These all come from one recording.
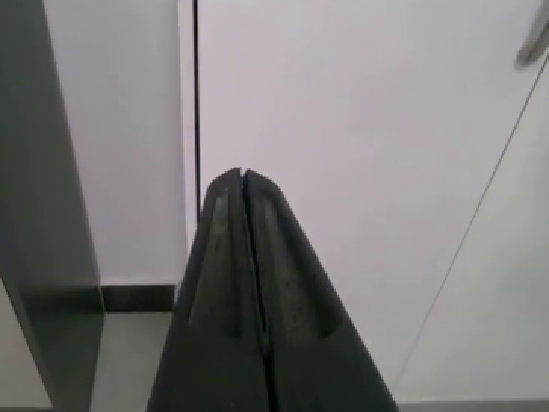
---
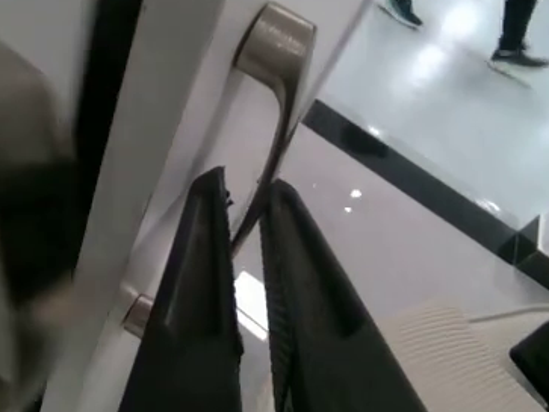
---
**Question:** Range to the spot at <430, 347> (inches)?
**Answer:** 9.7 inches

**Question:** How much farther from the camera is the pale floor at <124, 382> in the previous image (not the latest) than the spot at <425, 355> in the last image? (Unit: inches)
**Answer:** 18.6 inches

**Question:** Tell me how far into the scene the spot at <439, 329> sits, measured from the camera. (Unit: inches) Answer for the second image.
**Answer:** 10.0 inches

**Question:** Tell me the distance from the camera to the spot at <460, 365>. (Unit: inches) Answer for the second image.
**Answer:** 9.5 inches

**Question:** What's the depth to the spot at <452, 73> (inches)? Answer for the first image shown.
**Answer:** 12.9 inches

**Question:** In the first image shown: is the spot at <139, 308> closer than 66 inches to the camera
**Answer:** yes

